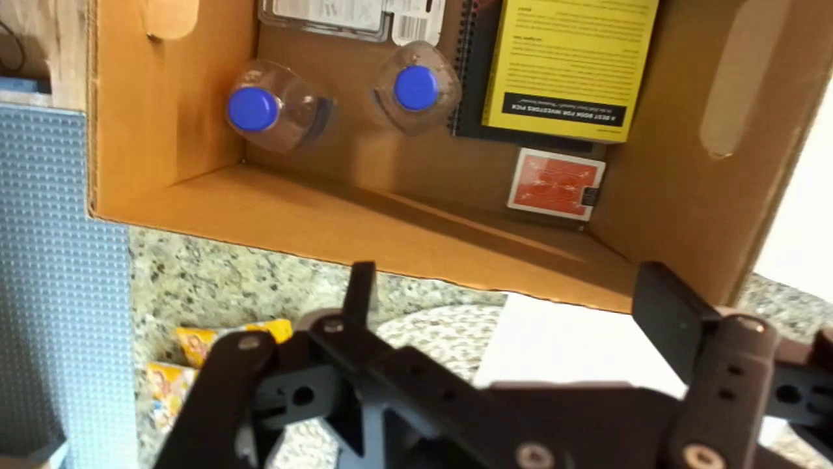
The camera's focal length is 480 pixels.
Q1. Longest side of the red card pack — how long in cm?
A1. Probably 9.4cm.

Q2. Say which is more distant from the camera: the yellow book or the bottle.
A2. the yellow book

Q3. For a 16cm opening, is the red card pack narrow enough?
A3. Yes.

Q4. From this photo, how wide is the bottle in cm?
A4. 8.0cm or so.

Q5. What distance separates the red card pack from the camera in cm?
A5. Estimated at 51.4cm.

